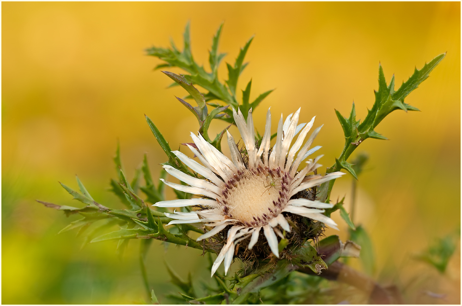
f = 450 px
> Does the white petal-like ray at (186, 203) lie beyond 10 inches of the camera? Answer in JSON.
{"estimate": false}
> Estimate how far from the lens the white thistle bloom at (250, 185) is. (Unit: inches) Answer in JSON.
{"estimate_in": 7.0}
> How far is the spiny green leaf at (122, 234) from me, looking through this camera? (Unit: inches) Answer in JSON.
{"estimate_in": 6.5}
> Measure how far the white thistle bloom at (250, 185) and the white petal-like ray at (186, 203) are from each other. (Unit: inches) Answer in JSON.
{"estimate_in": 1.0}
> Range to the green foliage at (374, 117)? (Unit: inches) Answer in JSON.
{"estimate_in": 6.7}
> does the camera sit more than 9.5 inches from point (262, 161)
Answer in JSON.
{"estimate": false}
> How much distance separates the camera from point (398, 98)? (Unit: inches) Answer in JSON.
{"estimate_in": 6.8}
